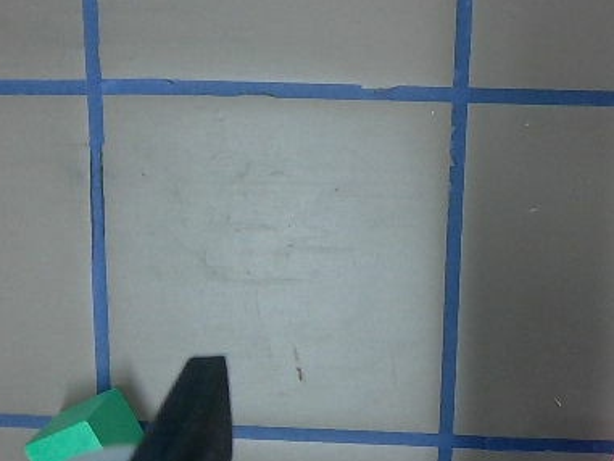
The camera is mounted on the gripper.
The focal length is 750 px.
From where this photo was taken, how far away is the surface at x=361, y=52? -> 47.4cm
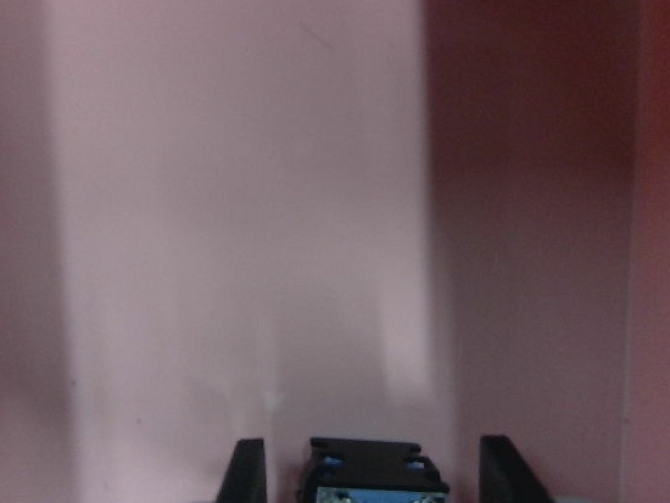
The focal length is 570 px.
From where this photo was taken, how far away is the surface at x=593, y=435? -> 16.8cm
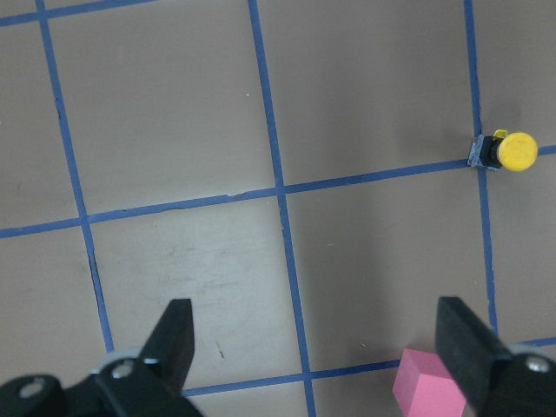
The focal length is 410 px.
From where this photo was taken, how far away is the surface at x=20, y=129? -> 47.1cm
